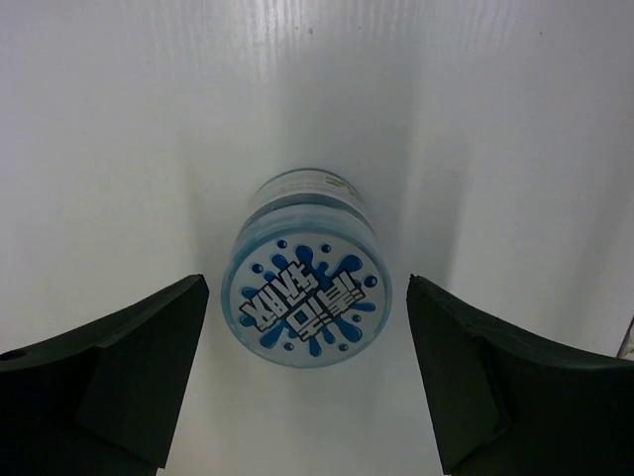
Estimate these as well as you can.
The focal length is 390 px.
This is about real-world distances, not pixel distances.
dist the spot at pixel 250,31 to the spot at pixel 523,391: 0.17 m
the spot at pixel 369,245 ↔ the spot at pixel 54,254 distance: 0.18 m
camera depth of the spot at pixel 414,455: 0.29 m
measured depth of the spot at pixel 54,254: 0.21 m
